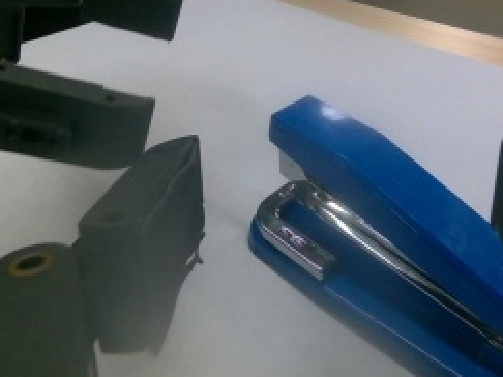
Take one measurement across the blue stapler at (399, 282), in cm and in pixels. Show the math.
Actual span ≈ 6.0 cm
Opposite edges: (359, 333), (463, 203)
Span in pixels = sqrt((463 - 359)^2 + (333 - 203)^2) = 166 px
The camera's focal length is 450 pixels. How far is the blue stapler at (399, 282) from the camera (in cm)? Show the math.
Distance = focal length * actual span / span in pixels = 450 * 6.0 / 166 = 16.3 cm
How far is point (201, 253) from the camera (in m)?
0.199
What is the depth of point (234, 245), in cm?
20.1
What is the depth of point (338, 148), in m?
0.162
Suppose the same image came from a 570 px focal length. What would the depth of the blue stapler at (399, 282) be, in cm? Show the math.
Distance = focal length * actual span / span in pixels = 570 * 6.0 / 166 = 20.6 cm
